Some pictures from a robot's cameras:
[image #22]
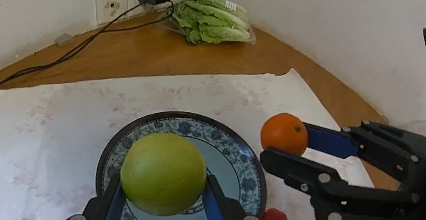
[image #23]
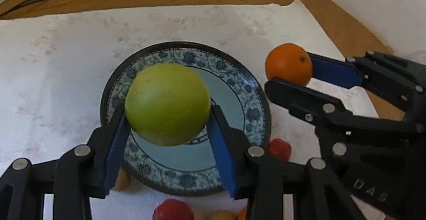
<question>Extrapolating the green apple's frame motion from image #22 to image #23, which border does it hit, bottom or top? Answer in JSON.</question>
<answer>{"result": "top"}</answer>
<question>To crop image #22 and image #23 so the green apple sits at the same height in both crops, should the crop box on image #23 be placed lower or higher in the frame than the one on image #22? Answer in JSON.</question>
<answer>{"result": "higher"}</answer>
